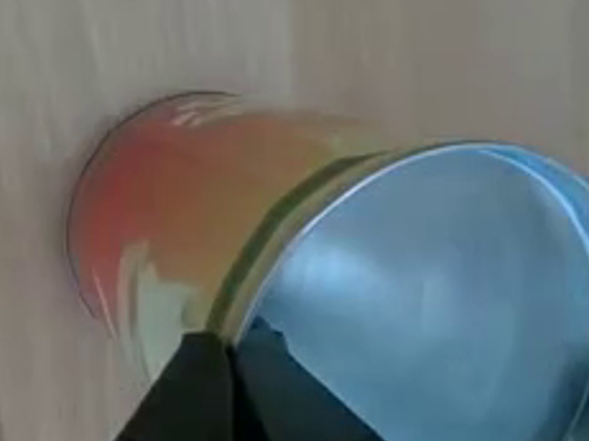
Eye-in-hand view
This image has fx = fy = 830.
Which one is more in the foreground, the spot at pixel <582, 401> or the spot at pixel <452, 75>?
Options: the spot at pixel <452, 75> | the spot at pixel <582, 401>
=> the spot at pixel <582, 401>
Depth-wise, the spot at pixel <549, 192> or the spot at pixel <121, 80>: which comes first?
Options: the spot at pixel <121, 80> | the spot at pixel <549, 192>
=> the spot at pixel <549, 192>
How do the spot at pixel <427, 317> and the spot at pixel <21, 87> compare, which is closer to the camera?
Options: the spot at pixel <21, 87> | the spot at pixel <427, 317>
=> the spot at pixel <427, 317>
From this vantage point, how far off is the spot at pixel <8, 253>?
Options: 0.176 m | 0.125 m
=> 0.176 m
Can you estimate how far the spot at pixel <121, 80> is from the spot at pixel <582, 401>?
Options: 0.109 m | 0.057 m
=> 0.109 m
